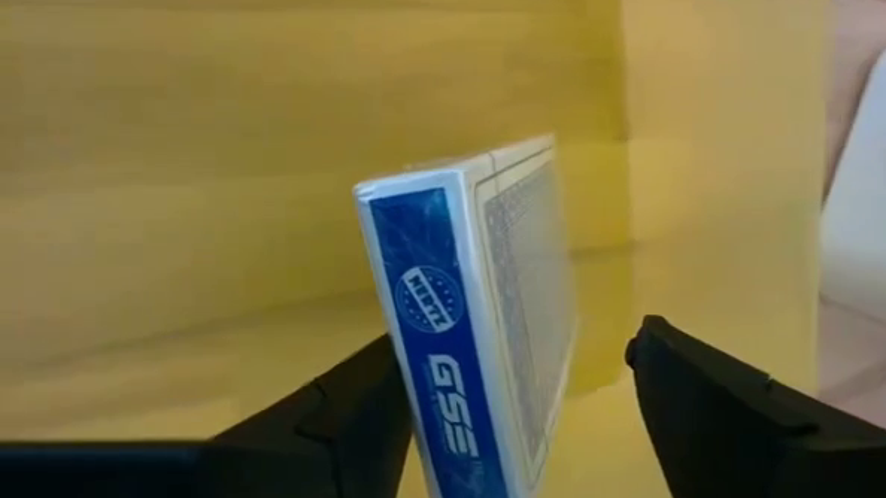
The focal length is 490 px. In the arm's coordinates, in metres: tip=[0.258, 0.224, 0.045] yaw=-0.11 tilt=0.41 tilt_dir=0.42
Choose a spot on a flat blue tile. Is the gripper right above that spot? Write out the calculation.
Flat blue tile: at (470, 355)
Spot straight below the gripper: (453, 288)
Offset right in the picture ≈ -0.022 m (measured parallel to the ground, though from here the point appears right of the landing spot)
Offset up in the picture ≈ 0.008 m (measured parallel to the ground, though from here the point appears below the landing spot)
Picture right, in the arm's axes = (cos(yaw), sin(yaw)) = (cos(-0.11), sin(-0.11)) = (0.994, -0.110)
Picture up, in the arm's axes = (-sin(yaw), cos(yaw)) = (0.110, 0.994)
Move = offset right × picture right + offset up × picture up = -0.022 × (0.994, -0.110) + 0.008 × (0.110, 0.994) = (-0.021, 0.010) m
Target = tip + move = (0.258, 0.224) + (-0.021, 0.010) = (0.237, 0.234) m
Distance to move = √((-0.021)² + 0.010²) = 0.023 m
Lined up (within 0.02 m)? 0.023 ≥ 0.02, so no
